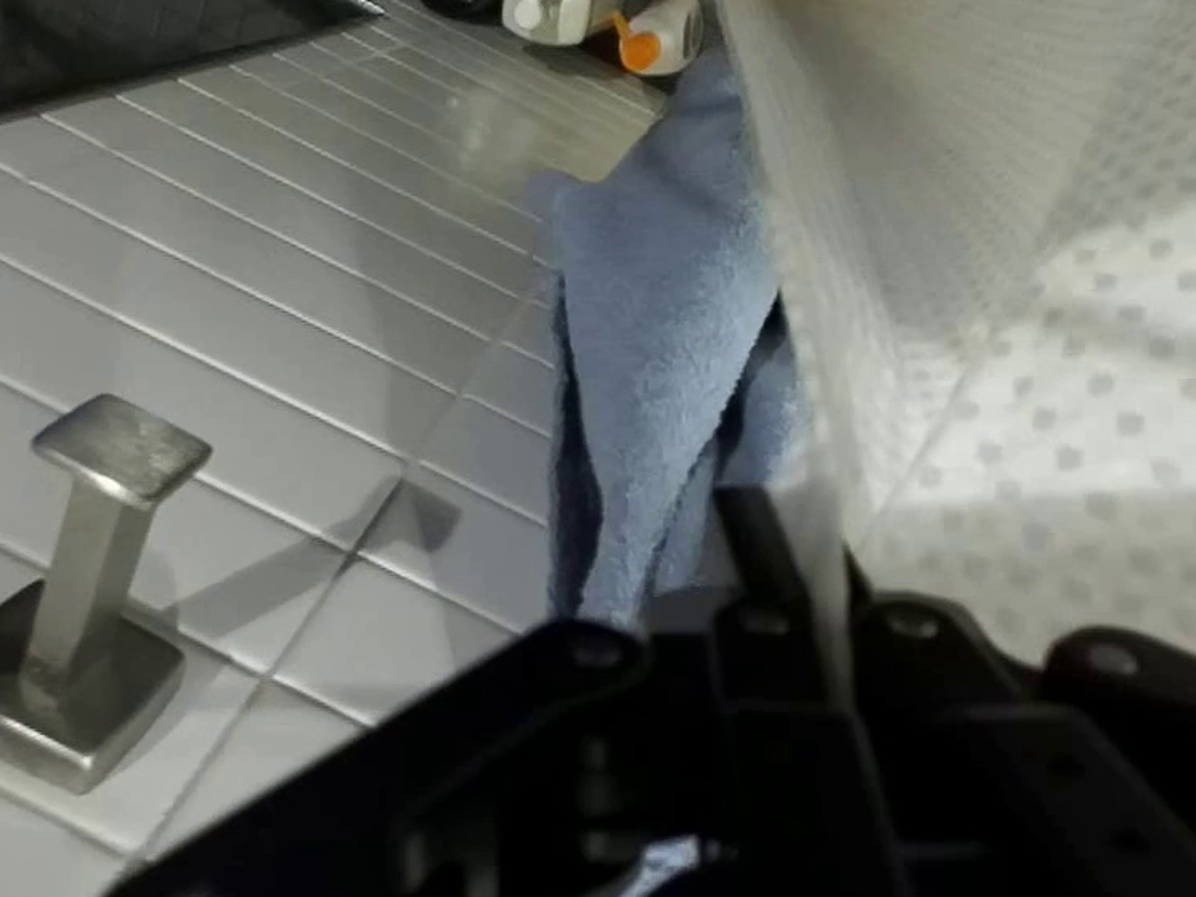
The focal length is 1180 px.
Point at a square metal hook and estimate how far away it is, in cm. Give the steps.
Pixel: (87, 604)
Opposite edges: (14, 762), (170, 424)
Apparent span = sqrt((170 - 14)^2 + (762 - 424)^2) = 372 px
Actual span: about 9.7 cm
Distance = focal length * actual span / apparent span = 1180 * 9.7 / 372 = 30.8 cm
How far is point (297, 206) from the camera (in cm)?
67.3
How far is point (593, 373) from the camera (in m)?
0.414
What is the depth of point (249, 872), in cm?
8.7
